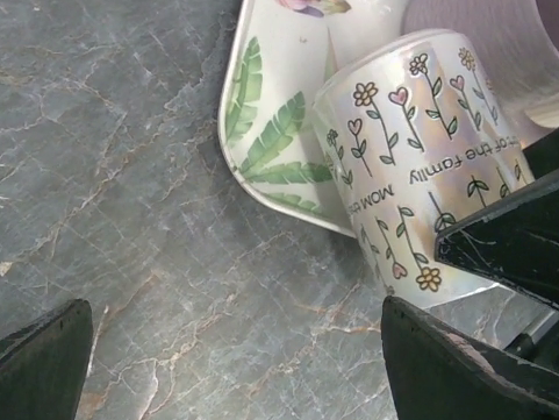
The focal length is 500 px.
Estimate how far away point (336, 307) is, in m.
0.30
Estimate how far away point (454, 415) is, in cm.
9.8
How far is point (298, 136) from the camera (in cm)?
29.0
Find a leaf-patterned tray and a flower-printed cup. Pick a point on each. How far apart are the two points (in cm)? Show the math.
Leaf-patterned tray: at (281, 65), depth ≈ 28.7 cm
Flower-printed cup: at (425, 159), depth ≈ 22.0 cm
Gap in the image plane ≈ 8.7 cm
Depth gap = 28.7 - 22.0 = 6.7 cm
Total distance = √(gap in the image plane² + depth gap²) = √(8.7² + 6.7²) = 11.0 cm
